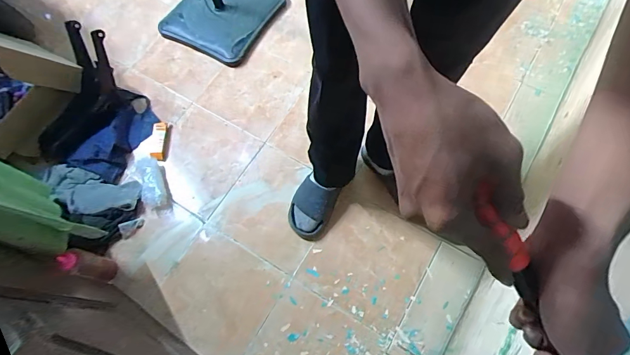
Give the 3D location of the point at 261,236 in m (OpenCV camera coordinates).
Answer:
(-0.150, 0.164, 1.037)

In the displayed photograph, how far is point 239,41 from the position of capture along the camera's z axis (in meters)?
1.27

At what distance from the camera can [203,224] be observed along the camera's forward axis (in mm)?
1061

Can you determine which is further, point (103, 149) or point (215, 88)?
point (215, 88)

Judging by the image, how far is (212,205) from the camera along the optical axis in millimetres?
1072

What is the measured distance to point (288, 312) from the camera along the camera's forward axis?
3.150ft

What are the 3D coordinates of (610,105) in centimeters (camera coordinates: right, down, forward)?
(19.6, -4.8, 24.6)

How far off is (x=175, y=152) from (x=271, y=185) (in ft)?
1.07

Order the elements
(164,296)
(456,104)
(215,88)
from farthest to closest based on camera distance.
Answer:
(215,88)
(164,296)
(456,104)

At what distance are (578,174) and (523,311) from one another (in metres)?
0.11

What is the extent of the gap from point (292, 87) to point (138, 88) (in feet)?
1.71

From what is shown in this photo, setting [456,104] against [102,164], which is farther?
[102,164]

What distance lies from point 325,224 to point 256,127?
0.38 m

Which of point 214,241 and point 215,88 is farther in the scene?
point 215,88

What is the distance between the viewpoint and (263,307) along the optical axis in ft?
3.17

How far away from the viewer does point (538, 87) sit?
118.4cm

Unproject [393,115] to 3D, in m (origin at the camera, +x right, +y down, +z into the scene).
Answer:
(0.050, -0.039, 0.233)

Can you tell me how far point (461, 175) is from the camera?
0.22m

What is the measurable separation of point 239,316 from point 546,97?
1.13 meters

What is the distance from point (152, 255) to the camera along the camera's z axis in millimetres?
1025

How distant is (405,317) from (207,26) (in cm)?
111.7

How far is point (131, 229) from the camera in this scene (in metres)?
1.03

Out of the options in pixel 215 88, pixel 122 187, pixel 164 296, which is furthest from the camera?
pixel 215 88
